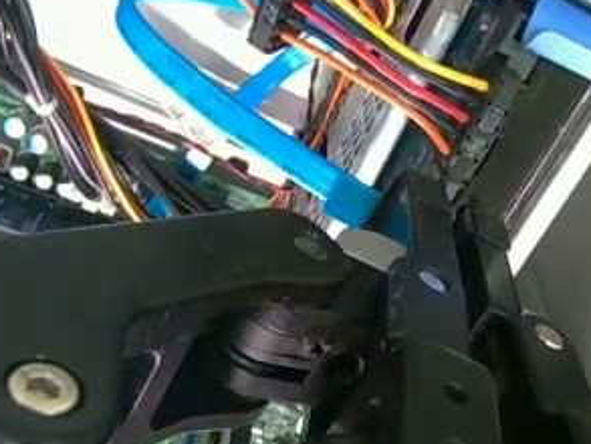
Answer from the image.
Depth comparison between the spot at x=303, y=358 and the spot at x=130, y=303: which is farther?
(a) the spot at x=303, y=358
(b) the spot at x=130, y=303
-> a
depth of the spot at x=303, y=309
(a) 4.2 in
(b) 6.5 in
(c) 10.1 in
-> a
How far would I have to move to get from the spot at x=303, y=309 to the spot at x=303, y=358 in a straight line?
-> 0.3 in
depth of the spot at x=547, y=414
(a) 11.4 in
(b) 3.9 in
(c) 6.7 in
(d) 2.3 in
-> b
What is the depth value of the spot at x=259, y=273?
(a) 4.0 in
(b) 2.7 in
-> a
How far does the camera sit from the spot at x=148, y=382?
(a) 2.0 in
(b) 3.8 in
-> b
